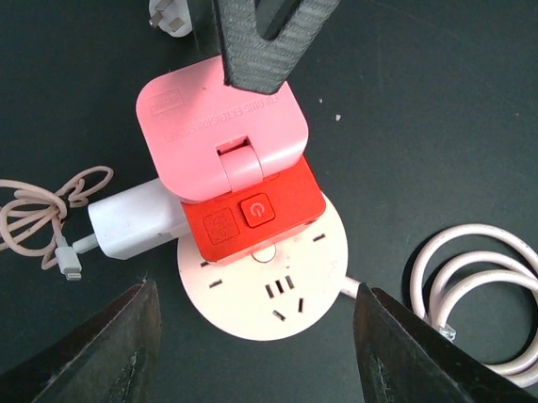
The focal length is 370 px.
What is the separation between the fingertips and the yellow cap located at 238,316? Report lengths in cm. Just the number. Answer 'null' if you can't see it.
null
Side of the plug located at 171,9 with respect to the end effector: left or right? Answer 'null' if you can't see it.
left
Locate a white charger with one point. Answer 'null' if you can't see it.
132,224
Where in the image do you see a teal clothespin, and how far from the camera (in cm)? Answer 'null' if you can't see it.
null
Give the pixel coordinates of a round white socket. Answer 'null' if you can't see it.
273,301
